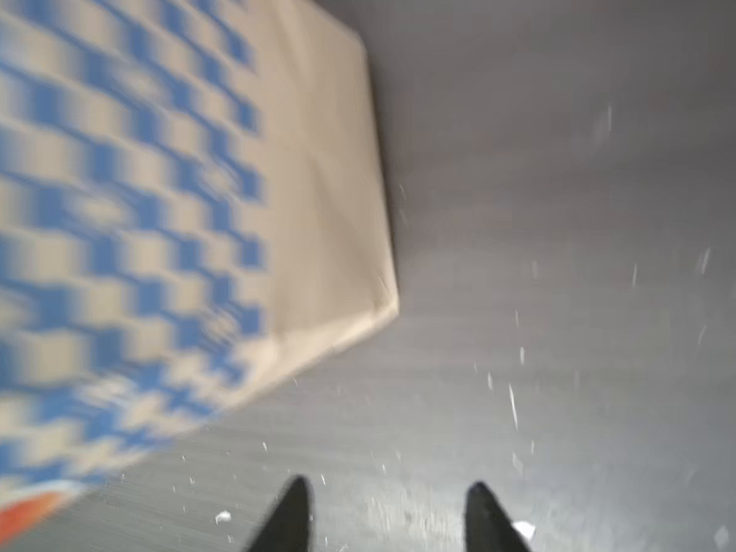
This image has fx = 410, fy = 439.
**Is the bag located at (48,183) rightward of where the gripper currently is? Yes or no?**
no

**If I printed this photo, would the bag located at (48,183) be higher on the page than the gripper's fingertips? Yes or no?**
yes

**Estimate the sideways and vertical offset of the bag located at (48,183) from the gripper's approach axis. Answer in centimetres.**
left 8.3 centimetres and up 5.9 centimetres

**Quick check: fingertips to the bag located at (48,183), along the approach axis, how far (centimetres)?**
approx. 3.9 centimetres

